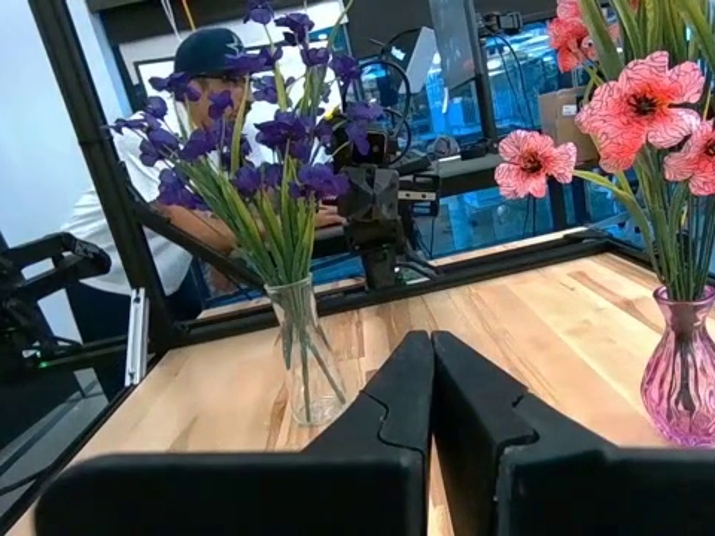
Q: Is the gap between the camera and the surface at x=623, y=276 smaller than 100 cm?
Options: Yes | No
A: Yes
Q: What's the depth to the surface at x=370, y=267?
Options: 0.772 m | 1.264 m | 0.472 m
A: 0.772 m
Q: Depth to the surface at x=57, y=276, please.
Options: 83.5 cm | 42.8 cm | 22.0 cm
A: 83.5 cm
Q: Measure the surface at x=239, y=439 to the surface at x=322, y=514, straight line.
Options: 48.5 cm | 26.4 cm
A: 48.5 cm
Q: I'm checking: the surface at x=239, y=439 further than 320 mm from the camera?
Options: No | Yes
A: Yes
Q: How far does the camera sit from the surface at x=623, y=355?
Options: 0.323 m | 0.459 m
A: 0.459 m
